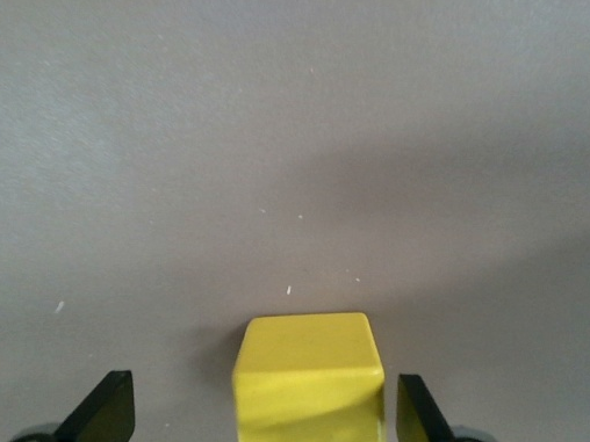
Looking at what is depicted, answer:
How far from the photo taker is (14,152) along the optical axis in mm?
183

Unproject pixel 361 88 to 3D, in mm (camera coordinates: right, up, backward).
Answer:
(26, 51, -173)

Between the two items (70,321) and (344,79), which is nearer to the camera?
(344,79)

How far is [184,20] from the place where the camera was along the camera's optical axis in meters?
0.171

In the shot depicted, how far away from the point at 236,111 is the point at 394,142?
6.3 cm

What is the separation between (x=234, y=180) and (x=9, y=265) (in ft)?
0.341

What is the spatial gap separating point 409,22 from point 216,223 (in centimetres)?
10.8

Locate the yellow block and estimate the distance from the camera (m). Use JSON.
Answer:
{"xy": [308, 406], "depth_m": 0.144}

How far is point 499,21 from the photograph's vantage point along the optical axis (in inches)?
6.58

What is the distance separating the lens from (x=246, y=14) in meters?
0.170

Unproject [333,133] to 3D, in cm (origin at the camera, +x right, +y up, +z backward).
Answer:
(1.5, 3.4, -17.7)

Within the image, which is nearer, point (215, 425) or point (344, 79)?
point (344, 79)

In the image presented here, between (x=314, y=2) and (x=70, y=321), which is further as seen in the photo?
(x=70, y=321)

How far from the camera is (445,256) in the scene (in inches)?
7.24

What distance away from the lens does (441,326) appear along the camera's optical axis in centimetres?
18.9

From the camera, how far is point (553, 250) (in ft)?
0.596

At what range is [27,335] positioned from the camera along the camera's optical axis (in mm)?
197

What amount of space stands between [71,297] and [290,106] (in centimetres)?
12.4
